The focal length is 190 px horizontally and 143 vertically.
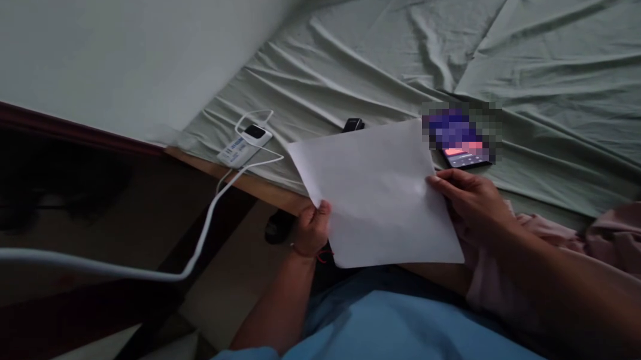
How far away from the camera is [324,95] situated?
473 mm

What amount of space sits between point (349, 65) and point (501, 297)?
698 mm

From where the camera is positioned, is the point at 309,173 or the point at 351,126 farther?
the point at 351,126

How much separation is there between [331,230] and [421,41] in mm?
621

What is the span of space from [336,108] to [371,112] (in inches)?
3.56

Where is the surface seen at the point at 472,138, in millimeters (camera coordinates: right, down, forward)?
(276, -100, 294)

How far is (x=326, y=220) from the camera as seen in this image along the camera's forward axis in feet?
1.02

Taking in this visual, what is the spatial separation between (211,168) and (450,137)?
61.9cm

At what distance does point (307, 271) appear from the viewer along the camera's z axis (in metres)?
0.33

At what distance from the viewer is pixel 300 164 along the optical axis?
0.30m

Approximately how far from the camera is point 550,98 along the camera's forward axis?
26.2cm

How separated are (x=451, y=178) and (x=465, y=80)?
30.3cm

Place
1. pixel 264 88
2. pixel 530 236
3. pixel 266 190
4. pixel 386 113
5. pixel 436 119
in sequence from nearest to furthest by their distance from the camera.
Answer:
pixel 530 236
pixel 436 119
pixel 386 113
pixel 266 190
pixel 264 88

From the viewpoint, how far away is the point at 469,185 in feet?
0.77

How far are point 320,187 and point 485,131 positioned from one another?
0.32 metres

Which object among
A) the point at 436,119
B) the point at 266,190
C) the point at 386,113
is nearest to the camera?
the point at 436,119

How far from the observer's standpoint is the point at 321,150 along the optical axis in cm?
29.3

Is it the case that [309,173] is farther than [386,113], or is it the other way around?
[386,113]

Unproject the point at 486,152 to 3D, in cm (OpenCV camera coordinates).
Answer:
(29.2, -6.3, 28.1)

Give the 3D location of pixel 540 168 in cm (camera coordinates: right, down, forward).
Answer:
(36.2, -2.4, 24.8)

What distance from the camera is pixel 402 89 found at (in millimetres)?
393

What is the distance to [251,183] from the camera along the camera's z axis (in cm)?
49.0
